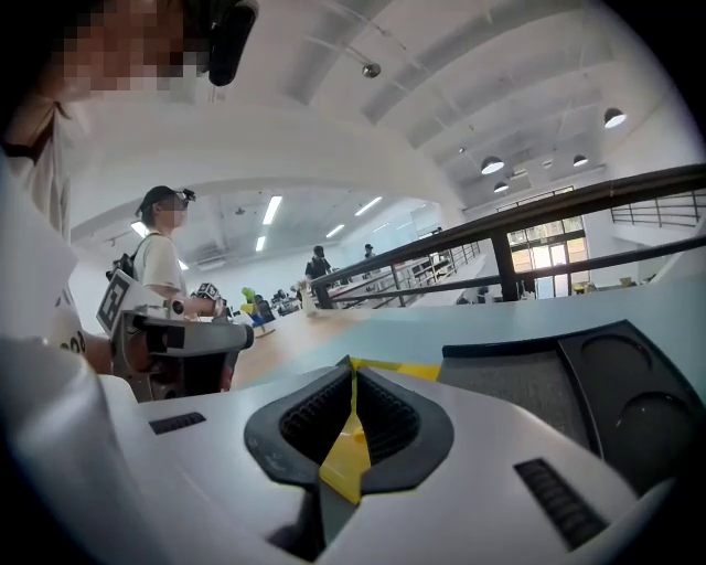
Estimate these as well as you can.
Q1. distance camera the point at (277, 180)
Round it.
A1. About 1.5 m.

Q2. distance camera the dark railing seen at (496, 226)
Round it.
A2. About 0.4 m.

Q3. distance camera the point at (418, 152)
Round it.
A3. About 3.4 m.

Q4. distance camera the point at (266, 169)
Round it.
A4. About 1.4 m.

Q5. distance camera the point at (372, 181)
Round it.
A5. About 2.4 m.

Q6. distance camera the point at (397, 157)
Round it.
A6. About 2.9 m.

